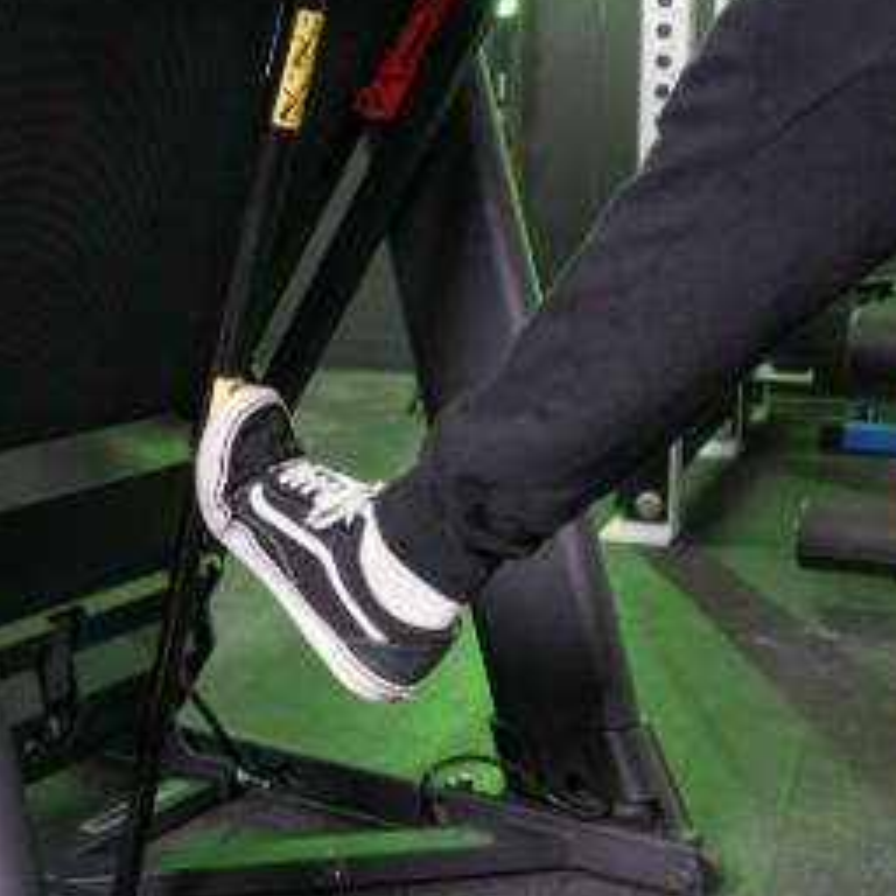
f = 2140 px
Along the camera's viewing axis, the black metal support bar located at (232, 355) is 1.90 metres out.
